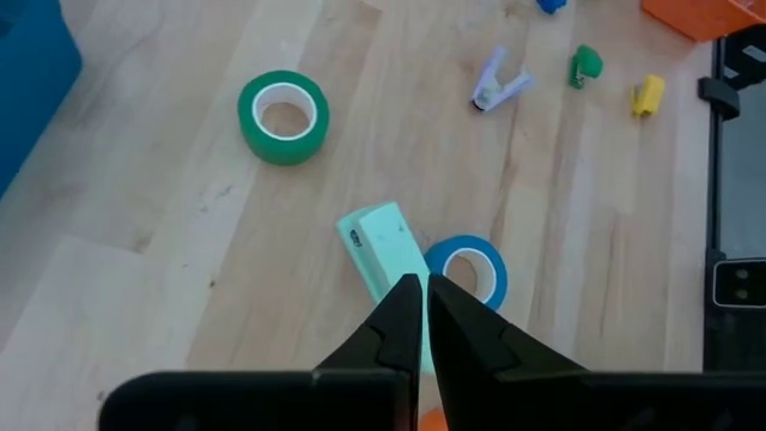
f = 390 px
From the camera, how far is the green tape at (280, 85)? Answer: ~26.9 cm
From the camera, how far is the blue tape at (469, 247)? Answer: ~28.1 cm
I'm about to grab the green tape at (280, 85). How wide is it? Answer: ~6.0 cm
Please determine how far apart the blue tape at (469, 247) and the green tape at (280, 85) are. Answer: ~17.6 cm
